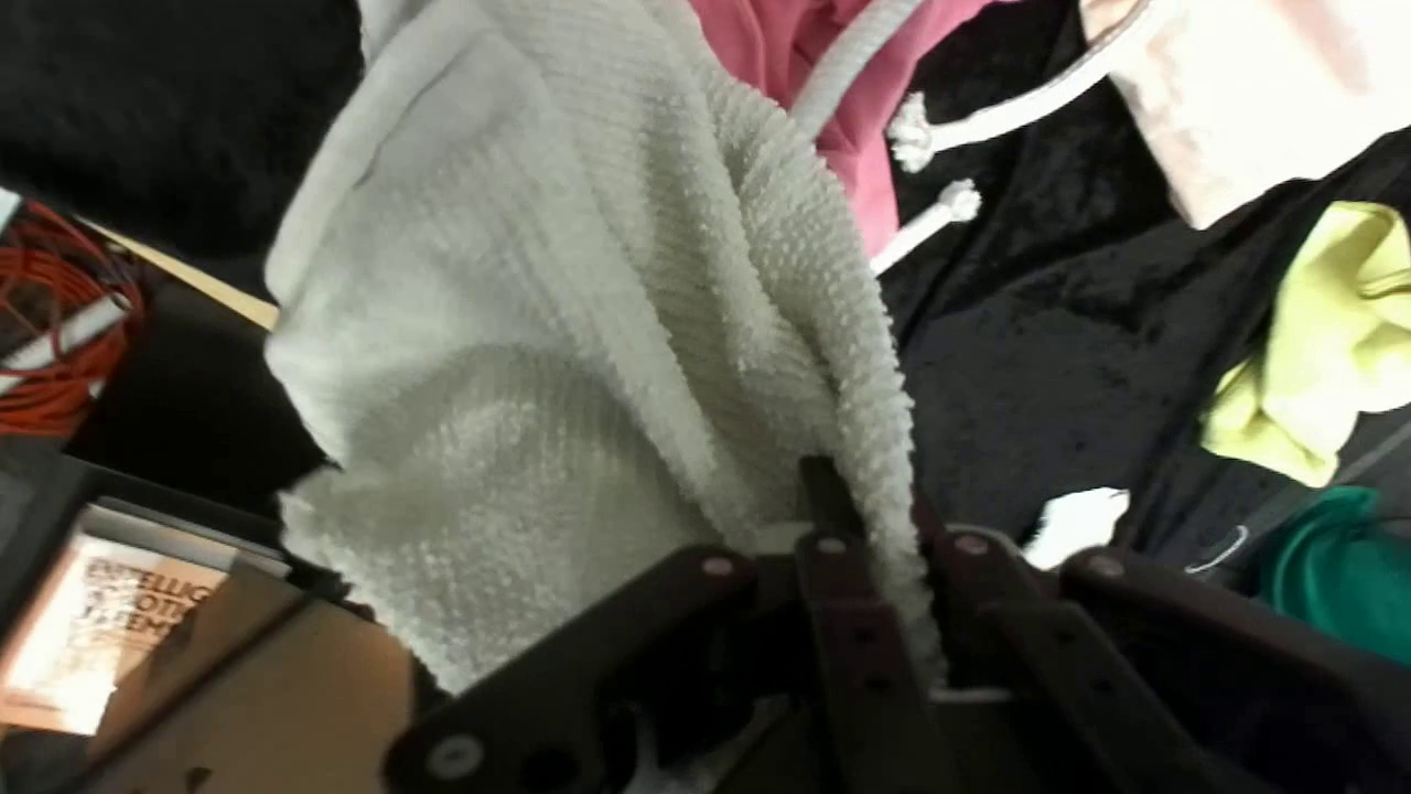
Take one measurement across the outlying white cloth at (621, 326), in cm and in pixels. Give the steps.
Actual size ≈ 12.4 cm
Opposite edges: (271, 362), (879, 300)
Size in the image = √((879 − 271)² + (362 − 300)²) = 611 px
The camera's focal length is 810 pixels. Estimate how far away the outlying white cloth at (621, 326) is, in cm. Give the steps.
Distance from the camera = focal length × actual size / size in the image = 810 × 12.4 / 611 = 16.4 cm
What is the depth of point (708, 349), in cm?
17.3
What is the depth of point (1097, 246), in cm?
44.3
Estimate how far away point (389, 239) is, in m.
0.162
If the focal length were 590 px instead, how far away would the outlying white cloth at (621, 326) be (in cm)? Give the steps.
Distance from the camera = focal length × actual size / size in the image = 590 × 12.4 / 611 = 12.0 cm
